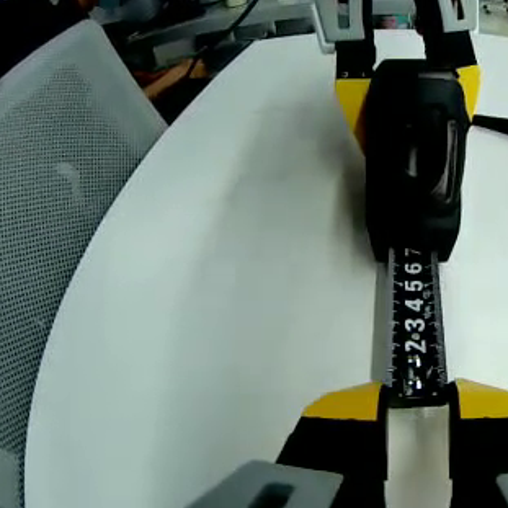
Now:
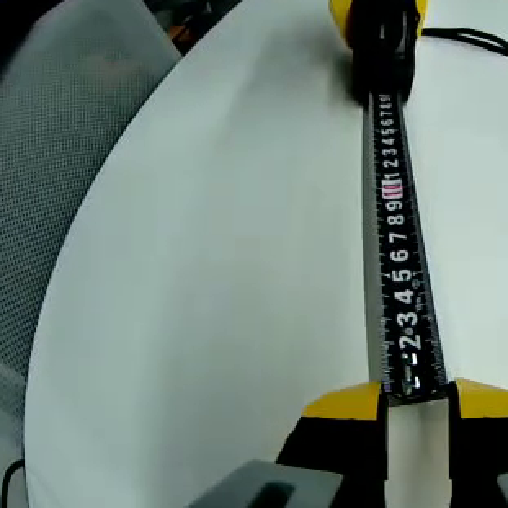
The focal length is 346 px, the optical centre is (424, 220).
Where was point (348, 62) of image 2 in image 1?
[360, 172]
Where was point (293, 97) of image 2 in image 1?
[286, 231]
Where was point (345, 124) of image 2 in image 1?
[357, 298]
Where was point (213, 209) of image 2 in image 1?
[186, 421]
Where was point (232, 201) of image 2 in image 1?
[209, 416]
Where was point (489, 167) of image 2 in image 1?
out of view
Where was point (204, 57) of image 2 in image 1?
[188, 134]
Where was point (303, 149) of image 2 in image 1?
[297, 341]
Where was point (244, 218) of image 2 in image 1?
[226, 446]
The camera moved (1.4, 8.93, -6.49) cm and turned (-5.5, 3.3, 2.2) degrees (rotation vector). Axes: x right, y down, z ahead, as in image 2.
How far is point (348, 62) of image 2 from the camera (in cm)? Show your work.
Match in image 1: (360, 172)
Lens distortion: too large to triangulate
Estimated depth ~ 28.5 cm
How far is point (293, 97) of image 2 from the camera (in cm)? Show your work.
Match in image 1: (286, 231)
Lens distortion: too large to triangulate
Estimated depth ~ 24.6 cm
